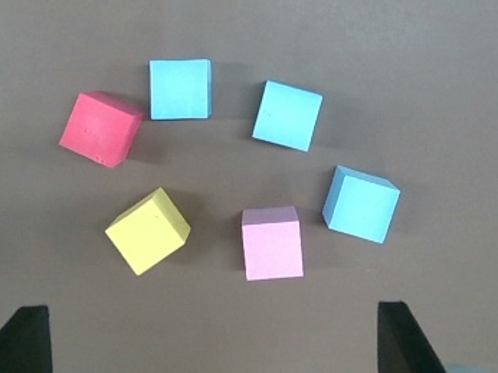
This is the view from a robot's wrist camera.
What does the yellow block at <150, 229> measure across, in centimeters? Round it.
7 cm.
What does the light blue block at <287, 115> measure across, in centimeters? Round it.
6 cm.
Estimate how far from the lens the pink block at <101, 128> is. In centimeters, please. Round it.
58 cm.
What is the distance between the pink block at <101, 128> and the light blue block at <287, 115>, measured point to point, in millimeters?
193 mm.
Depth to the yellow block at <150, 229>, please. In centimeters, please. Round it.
58 cm.
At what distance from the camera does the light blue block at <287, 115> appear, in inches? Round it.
23 in.
